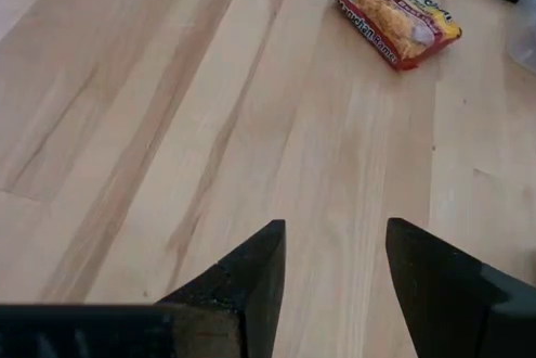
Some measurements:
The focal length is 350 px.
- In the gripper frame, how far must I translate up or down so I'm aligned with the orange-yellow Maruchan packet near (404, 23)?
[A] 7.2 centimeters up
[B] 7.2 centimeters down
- A
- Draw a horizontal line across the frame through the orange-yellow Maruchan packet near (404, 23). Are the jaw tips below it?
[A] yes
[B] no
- A
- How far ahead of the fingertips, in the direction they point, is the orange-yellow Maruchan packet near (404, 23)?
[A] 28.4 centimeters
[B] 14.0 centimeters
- A
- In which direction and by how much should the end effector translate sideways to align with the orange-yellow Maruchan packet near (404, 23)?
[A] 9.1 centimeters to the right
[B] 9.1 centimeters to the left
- A
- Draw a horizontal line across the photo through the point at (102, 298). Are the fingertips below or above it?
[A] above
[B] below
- A
